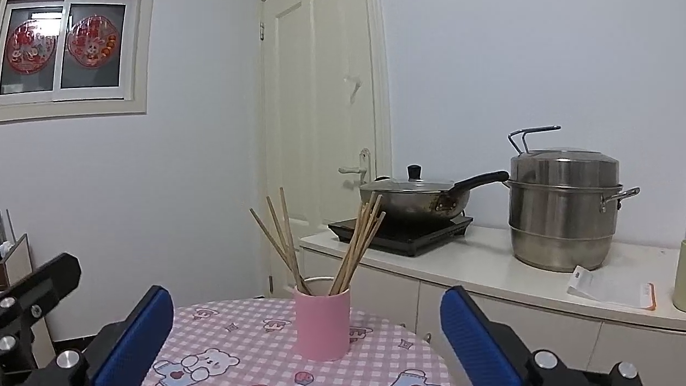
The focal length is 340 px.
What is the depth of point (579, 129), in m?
0.703
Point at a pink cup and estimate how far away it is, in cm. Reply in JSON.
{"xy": [321, 315], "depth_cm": 44.3}
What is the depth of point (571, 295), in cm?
41.7
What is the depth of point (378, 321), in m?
0.565
